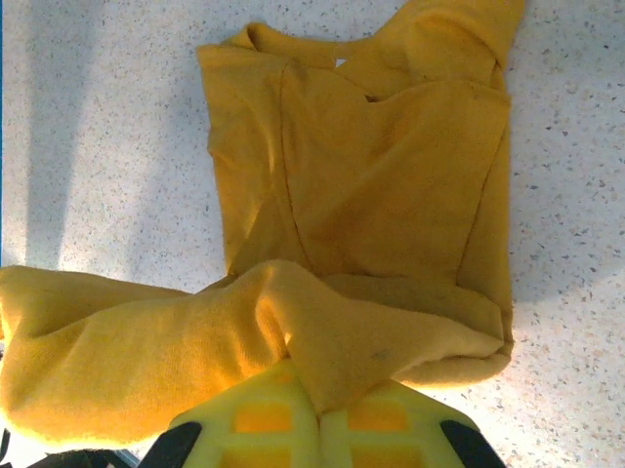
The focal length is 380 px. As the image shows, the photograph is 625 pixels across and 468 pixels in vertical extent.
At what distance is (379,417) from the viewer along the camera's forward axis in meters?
0.072

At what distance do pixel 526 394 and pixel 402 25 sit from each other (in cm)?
23.0

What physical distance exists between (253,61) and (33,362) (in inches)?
8.96

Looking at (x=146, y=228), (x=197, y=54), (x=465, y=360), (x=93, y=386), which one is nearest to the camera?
(x=93, y=386)

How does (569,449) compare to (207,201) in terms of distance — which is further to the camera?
(207,201)

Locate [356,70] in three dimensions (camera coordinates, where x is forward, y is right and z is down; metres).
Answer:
(0.249, 0.028, -0.110)

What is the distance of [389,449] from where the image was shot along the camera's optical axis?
0.194ft

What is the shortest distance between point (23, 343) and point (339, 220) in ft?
0.578

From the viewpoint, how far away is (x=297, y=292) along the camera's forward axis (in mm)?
94

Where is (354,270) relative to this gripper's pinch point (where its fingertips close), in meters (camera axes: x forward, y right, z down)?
(0.162, 0.026, -0.013)

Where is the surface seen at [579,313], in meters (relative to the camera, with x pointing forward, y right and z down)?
(0.204, 0.144, 0.041)

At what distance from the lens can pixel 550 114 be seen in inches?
8.01

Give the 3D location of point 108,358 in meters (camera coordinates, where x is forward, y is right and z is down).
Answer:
(0.133, -0.072, 0.042)

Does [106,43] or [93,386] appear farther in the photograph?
[106,43]

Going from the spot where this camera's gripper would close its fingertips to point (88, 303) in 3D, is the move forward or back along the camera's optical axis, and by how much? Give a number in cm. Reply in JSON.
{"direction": "forward", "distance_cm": 7.5}

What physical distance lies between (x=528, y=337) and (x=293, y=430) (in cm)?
20.0

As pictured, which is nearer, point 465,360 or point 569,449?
point 465,360

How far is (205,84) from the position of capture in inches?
11.80

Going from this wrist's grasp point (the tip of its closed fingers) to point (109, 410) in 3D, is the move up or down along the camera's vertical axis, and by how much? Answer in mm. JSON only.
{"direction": "down", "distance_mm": 23}

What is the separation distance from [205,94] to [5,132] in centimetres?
38.9

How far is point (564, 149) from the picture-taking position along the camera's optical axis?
20.2 cm

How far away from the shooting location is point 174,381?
4.59 inches

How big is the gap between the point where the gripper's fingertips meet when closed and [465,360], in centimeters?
12.5

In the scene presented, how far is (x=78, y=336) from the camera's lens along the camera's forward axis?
0.145 m

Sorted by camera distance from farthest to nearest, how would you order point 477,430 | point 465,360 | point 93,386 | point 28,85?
point 28,85 → point 465,360 → point 93,386 → point 477,430

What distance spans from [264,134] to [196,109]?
0.311 feet

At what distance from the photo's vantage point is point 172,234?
1.184 ft
